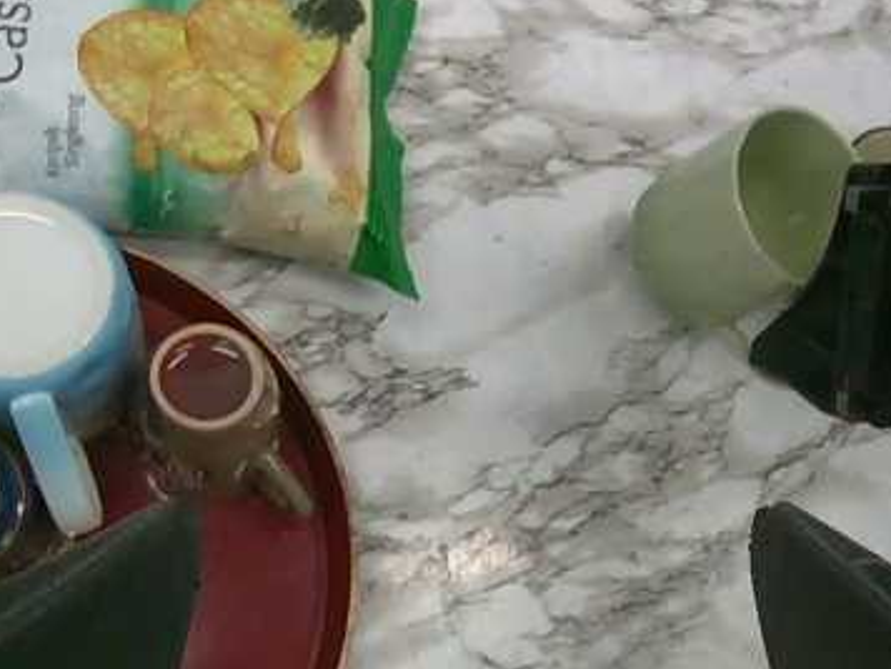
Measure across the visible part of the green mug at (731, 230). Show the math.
True size ≈ 11.4 cm
Edges: (665, 308), (825, 122)
Apparent size = √((825 − 665)² + (308 − 122)²) = 245 px
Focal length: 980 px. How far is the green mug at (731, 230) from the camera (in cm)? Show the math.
Depth = focal length × true size ÷ apparent size = 980 × 11.4 ÷ 245 = 45.6 cm
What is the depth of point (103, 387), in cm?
38.1
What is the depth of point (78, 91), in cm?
38.7
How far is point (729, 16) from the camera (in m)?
0.614
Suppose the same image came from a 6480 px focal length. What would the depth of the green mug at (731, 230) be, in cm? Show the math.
Depth = focal length × true size ÷ apparent size = 6480 × 11.4 ÷ 245 = 301.5 cm
